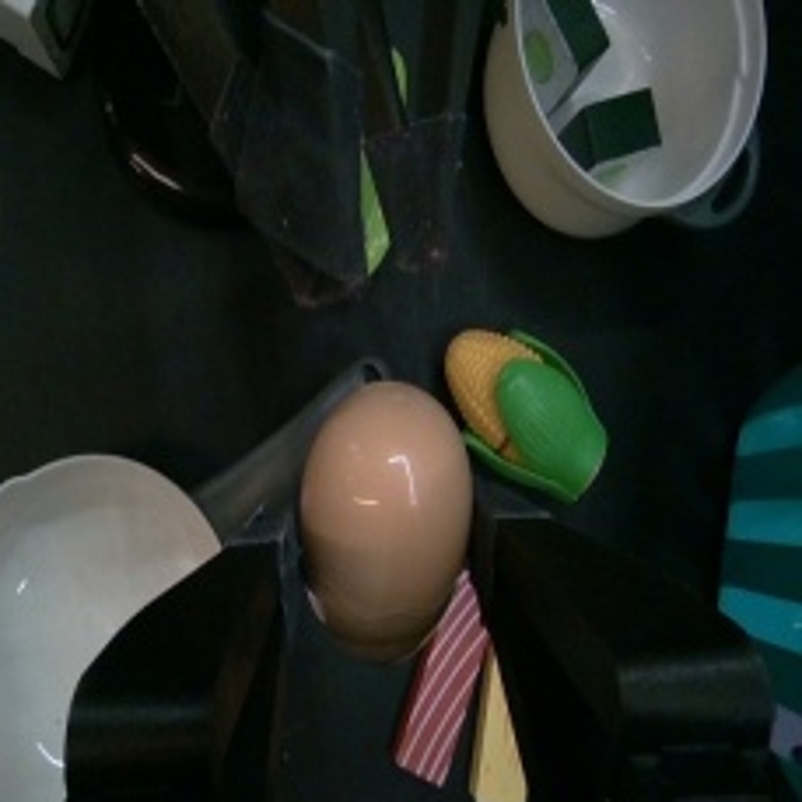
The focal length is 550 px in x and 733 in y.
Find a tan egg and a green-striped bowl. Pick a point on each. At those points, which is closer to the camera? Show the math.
Tan egg: pixel (383, 506), depth ~ 11.2 cm
Green-striped bowl: pixel (768, 523), depth ~ 27.2 cm
Depths: 11.2 < 27.2
Closer: tan egg
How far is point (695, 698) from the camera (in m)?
0.07
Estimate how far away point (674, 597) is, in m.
0.08
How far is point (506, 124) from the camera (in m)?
0.27
